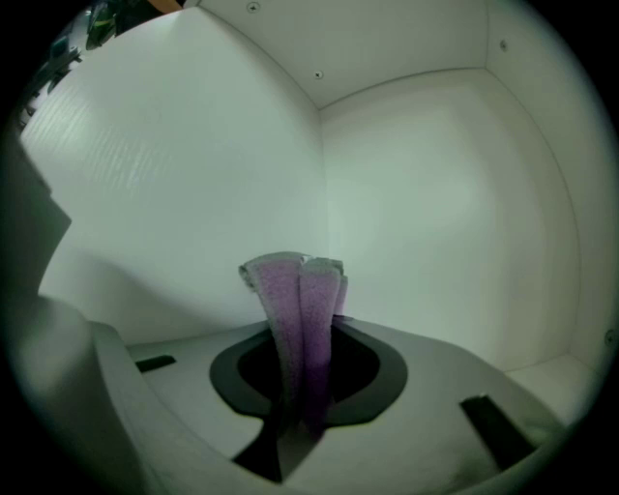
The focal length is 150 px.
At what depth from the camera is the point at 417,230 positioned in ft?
0.416

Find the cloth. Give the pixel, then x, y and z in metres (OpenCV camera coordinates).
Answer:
(289, 310), at (-0.012, 0.037, 0.076)

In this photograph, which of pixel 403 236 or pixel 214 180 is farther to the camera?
pixel 403 236

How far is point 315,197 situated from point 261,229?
87 millimetres

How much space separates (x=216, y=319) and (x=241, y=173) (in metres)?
0.100

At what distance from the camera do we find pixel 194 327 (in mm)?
63

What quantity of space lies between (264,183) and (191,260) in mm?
79

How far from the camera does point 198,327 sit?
65mm

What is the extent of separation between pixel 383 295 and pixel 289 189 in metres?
0.145

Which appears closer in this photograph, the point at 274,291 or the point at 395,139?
the point at 274,291

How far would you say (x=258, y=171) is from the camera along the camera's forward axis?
10.7 cm

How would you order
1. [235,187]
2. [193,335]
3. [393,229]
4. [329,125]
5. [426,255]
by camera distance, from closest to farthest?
[193,335]
[235,187]
[426,255]
[393,229]
[329,125]

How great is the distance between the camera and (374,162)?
155 mm

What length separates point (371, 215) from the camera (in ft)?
0.511

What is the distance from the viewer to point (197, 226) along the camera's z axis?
71 mm

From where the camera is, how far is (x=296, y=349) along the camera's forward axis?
0.077 meters

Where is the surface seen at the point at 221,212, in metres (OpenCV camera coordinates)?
(-0.056, -0.021, 0.083)

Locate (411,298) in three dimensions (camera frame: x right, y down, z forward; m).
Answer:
(0.102, 0.054, 0.125)
